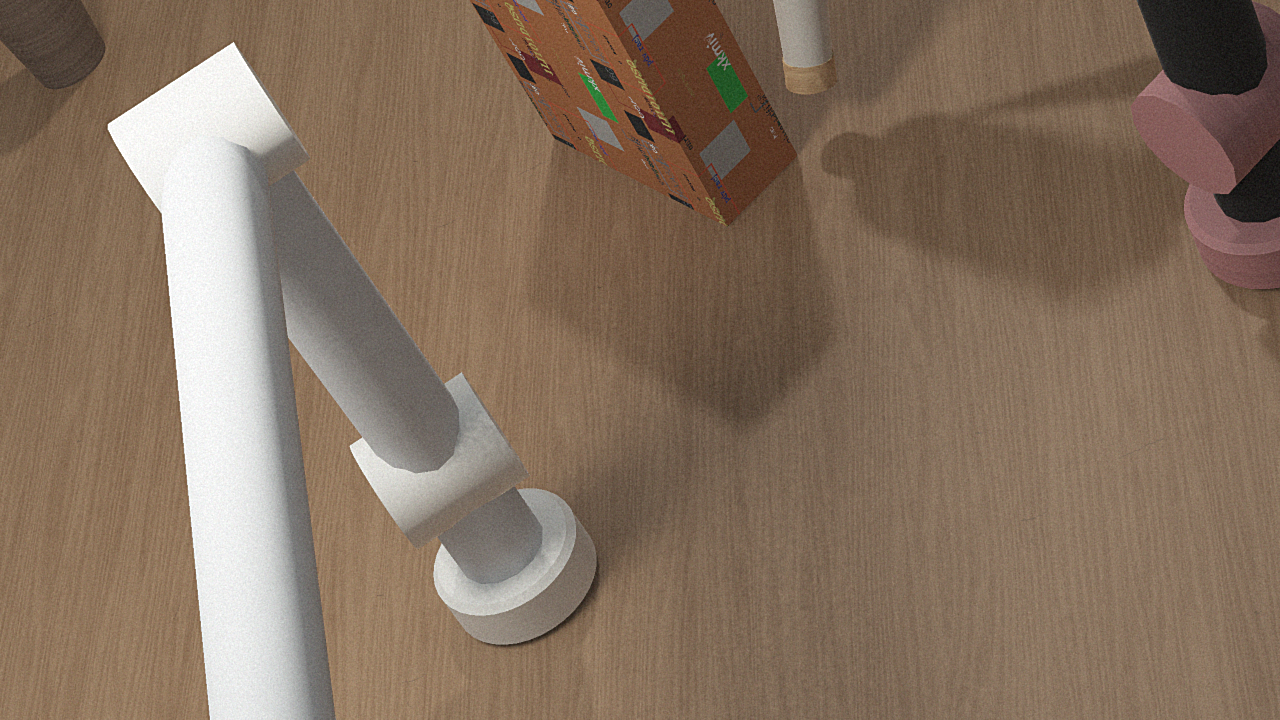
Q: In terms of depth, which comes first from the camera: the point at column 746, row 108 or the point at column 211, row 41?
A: The point at column 746, row 108.
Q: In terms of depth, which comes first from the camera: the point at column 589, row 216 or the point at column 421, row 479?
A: The point at column 421, row 479.
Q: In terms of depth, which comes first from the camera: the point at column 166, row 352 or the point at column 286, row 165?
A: The point at column 286, row 165.
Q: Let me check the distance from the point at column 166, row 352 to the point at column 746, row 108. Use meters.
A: 0.42 meters.
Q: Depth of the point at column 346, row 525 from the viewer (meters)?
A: 1.85 meters.
